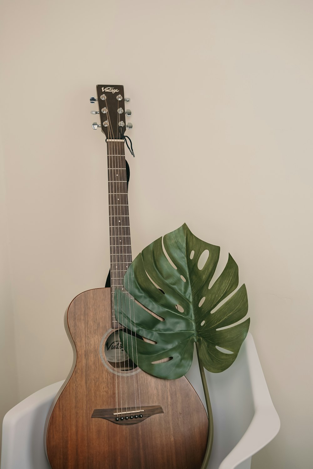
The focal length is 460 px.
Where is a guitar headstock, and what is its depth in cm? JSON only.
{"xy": [111, 110], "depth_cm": 123.1}
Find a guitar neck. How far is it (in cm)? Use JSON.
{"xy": [118, 217], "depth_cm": 116.2}
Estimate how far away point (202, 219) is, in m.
1.319
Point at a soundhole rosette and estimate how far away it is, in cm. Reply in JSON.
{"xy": [121, 355], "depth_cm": 110.0}
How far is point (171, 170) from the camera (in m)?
1.329
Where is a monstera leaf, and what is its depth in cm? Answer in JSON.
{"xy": [181, 306], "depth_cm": 114.4}
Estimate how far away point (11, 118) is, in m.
1.320
